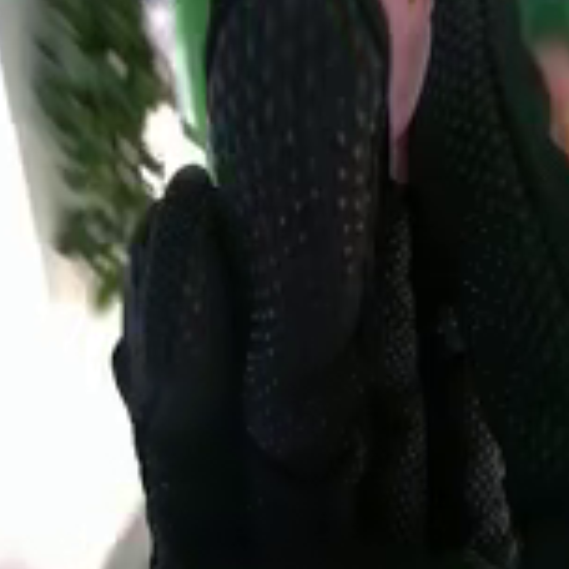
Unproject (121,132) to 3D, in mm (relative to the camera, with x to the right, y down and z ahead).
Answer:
(-973, -514, 2679)

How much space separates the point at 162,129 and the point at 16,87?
2.477ft

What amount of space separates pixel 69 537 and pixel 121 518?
317 mm

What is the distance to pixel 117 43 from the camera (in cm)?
254.2

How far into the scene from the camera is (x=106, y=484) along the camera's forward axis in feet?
9.728

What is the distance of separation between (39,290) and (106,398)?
1.959 ft

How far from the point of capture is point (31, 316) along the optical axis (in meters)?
2.658

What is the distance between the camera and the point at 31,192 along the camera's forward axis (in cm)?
255.1

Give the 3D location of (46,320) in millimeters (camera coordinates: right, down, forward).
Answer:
(-1393, 121, 2649)

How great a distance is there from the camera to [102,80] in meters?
2.547

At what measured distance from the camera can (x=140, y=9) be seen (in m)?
2.528

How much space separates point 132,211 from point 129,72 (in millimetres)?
497

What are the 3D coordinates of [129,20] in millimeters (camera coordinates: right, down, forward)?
(-876, -846, 2531)

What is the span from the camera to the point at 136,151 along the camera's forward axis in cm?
273.2

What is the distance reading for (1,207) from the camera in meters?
2.564

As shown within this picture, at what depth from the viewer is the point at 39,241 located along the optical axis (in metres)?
2.582

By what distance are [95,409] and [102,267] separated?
530 millimetres
